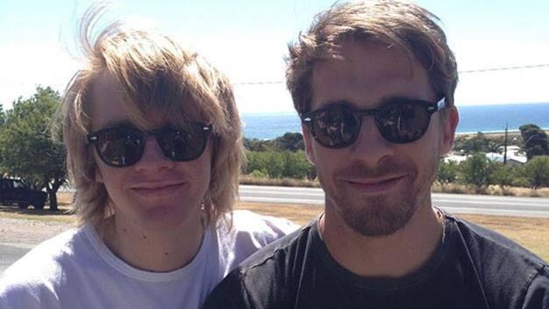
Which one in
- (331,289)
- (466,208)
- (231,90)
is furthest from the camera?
(466,208)

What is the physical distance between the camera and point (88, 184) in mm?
3010

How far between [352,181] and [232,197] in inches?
34.6

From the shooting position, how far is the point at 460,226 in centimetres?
264

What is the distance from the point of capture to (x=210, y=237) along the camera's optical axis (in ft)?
10.3

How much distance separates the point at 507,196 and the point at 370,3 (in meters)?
28.6

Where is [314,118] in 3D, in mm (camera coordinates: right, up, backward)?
(147, 131, -2641)

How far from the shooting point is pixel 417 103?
2600 mm

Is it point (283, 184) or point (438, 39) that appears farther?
point (283, 184)

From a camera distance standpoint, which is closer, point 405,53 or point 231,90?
point 405,53

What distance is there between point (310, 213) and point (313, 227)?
58.3 feet

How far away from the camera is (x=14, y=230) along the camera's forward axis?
50.8 ft

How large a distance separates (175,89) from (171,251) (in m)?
0.67

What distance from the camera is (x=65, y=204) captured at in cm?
2819

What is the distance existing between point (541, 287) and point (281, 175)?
34748mm

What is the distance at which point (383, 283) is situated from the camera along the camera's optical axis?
8.25 ft

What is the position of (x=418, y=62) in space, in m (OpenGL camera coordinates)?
(0.53, 0.33, -2.61)

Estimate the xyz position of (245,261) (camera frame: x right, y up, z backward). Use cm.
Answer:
(-11, -41, -279)

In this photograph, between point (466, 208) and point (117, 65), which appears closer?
point (117, 65)

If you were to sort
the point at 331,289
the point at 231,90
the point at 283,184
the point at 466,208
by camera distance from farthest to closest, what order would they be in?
the point at 283,184 > the point at 466,208 > the point at 231,90 > the point at 331,289

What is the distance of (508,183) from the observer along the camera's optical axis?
32.7m

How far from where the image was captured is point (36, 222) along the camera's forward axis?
17297 millimetres

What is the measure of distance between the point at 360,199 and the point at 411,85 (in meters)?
0.46
